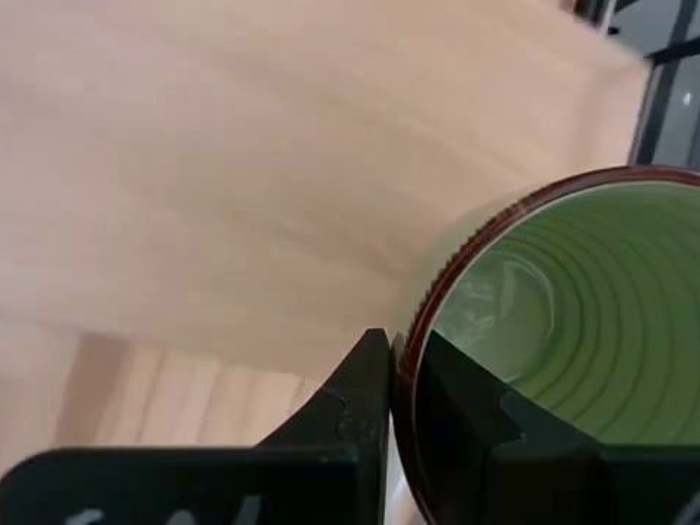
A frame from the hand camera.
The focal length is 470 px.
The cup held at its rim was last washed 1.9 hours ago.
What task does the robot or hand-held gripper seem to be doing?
It seems to be gripping a cup by its rim, either to pick it up or to put it down.
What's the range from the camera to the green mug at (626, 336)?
14.2 cm.
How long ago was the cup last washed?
1.9 hours ago
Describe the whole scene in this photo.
A black gripper has its jaws at the brown rim of a cup with a pale green, ringed interior. Behind it are light wooden surfaces, and a dark and grey structure shows in the top right corner.
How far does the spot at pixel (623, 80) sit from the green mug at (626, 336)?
16.3 cm.
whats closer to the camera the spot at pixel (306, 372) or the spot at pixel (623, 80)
The spot at pixel (306, 372).
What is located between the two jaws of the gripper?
The brown rim of the green cup is between the jaws.
